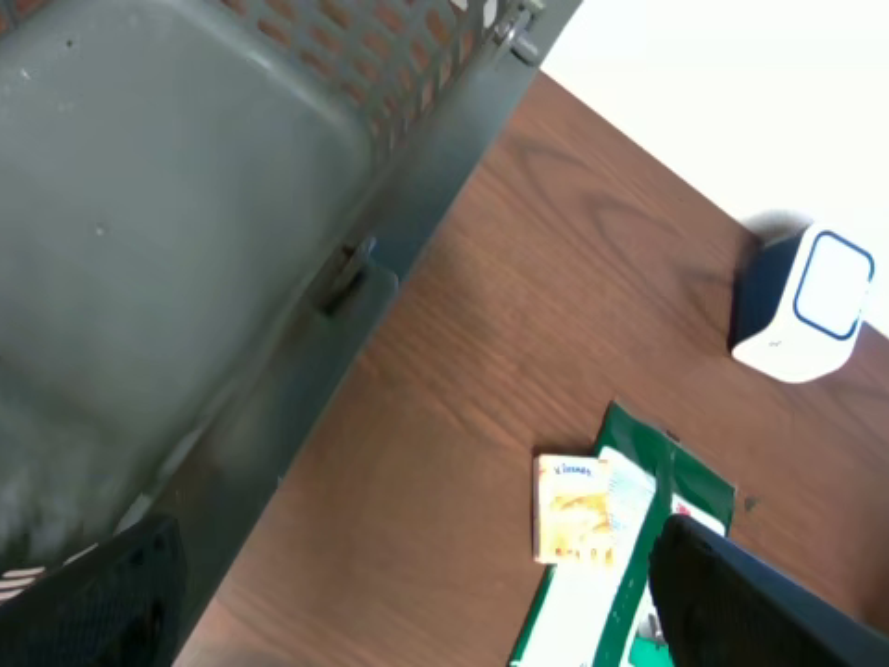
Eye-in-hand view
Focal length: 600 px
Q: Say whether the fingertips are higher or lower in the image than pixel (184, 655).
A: Higher.
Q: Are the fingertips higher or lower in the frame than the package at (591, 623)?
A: Higher.
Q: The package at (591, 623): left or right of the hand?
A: Right.
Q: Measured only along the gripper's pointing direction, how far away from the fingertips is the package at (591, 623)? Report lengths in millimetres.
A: Around 220 millimetres.
